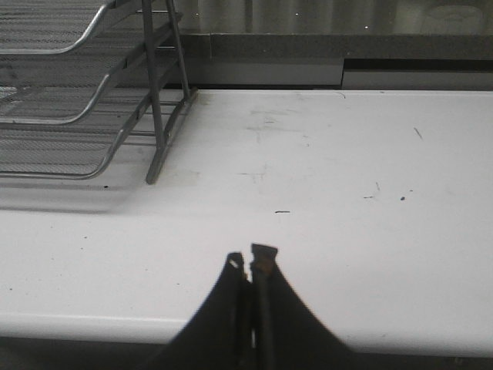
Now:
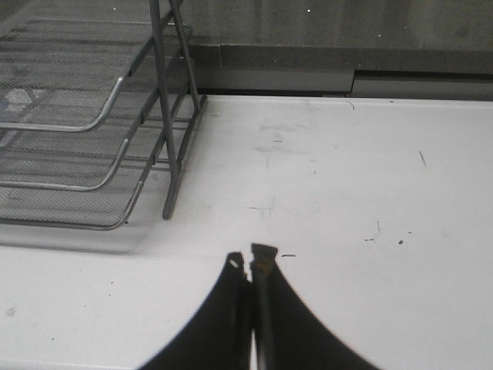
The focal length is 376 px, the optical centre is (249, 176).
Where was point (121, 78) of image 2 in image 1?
[104, 5]
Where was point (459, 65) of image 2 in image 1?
[446, 52]
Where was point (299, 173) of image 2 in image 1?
[291, 146]
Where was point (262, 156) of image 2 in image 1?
[253, 133]
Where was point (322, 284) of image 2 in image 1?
[320, 235]
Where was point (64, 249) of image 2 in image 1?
[35, 209]
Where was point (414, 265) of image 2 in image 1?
[419, 217]
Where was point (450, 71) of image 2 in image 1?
[437, 58]
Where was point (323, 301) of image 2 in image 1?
[322, 250]
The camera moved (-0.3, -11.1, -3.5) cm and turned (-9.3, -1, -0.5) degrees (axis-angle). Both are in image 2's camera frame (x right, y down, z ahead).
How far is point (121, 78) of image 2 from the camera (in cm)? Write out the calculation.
Match in image 1: (104, 5)
Lens distortion: small
With the camera's turn undone = (104, 5) rotated by (9.3, 1, 0.5) degrees = (100, -75)
Parallax in y = -75 − 78 = -153 px
Pixels from centre = -75 − 176 = -251 px
Depth = (focal length × move down − pixels from centre × move ahead) / parallax = (376 × (-11.1) − (-251) × (-3.5)) / (-153) = (-4173.6 − 878.5) / (-153) = -5052.1 / (-153) = 33.0 cm
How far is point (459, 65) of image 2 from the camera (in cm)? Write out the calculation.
Match in image 1: (446, 52)
Lens distortion: small
With the camera's turn undone = (446, 52) rotated by (9.3, 1, 0.5) degrees = (470, -20)
Parallax in y = -20 − 65 = -85 px
Pixels from centre = -20 − 176 = -196 px
Depth = (focal length × move down − pixels from centre × move ahead) / parallax = (376 × (-11.1) − (-196) × (-3.5)) / (-85) = (-4173.6 − 686) / (-85) = -4859.6 / (-85) = 57.2 cm
